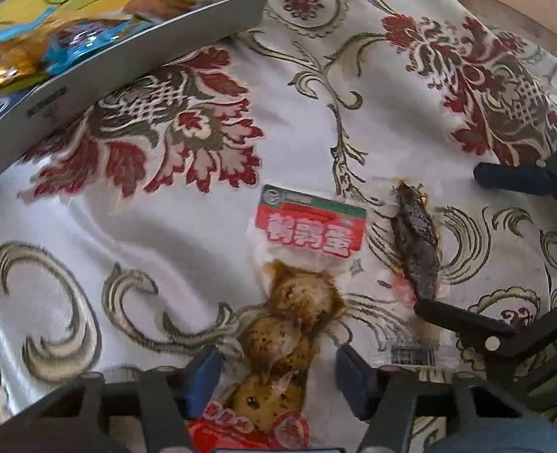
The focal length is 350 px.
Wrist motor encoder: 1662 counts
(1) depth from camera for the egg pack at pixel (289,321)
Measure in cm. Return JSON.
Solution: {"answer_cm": 15.6}
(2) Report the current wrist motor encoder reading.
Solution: 1662 counts
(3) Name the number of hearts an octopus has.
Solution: Three
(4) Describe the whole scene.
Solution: Two clear packets of food lie on a pale, shiny cloth with red floral motifs and scrolling patterns. One holds a row of round brown pieces under a red and green label, and the other holds a dark brown strip. Part of a box with colourful wrapped items shows at the top left, and black gripper parts reach in from the bottom and right.
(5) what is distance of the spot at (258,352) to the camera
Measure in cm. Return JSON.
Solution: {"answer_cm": 14.4}
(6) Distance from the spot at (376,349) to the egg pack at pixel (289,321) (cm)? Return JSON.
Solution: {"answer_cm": 4.5}
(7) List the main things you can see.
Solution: Two clear snack packets, patterned cloth, a box of colourful packets, black gripper parts
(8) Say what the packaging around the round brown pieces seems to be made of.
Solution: Clear plastic
